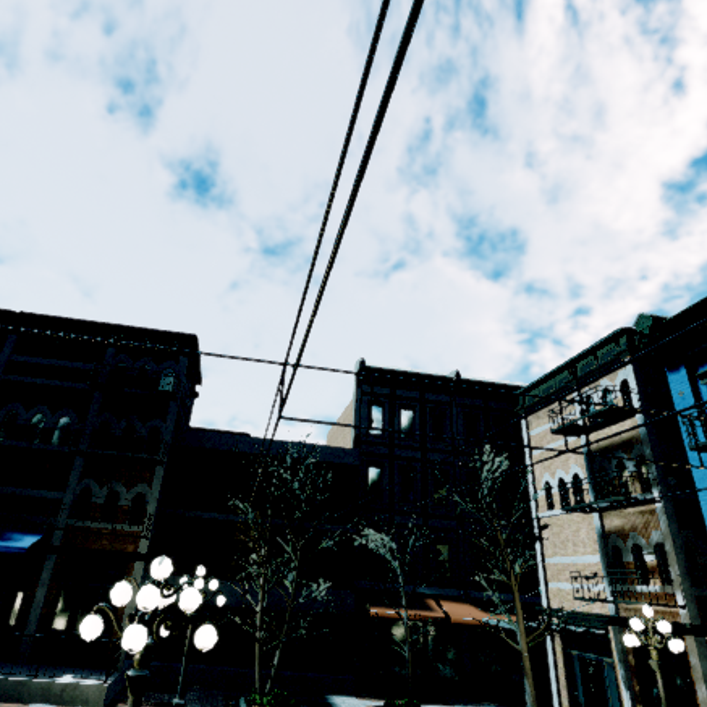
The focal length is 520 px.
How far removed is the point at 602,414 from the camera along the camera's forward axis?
17.9 m

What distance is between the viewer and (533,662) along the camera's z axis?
2419 centimetres

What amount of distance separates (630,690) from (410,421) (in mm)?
12827

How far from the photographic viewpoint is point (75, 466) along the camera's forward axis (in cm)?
1929

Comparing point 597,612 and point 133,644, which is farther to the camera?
point 597,612

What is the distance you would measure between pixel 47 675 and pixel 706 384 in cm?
2069

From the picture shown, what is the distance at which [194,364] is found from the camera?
24783mm

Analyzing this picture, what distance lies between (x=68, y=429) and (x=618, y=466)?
2008 cm

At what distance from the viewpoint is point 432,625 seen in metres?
23.8

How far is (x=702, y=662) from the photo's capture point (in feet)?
49.0

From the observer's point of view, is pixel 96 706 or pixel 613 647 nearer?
pixel 96 706

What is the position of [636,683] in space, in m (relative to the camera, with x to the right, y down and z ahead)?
(8.20, 9.52, 17.17)

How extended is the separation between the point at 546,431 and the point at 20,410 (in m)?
21.3

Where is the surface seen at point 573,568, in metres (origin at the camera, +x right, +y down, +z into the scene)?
(7.82, 7.58, 20.44)

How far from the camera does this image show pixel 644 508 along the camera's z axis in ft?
56.7

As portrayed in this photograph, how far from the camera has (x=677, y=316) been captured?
15.4 m

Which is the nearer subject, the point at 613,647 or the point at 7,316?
the point at 613,647

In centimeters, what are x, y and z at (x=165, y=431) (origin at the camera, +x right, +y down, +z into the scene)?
(-753, 296, 2049)

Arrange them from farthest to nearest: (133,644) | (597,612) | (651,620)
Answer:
(597,612), (651,620), (133,644)

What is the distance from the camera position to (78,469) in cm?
1929

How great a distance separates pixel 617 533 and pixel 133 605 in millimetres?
16326

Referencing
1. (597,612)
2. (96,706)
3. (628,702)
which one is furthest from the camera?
(597,612)

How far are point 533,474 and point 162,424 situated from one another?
15.7 metres
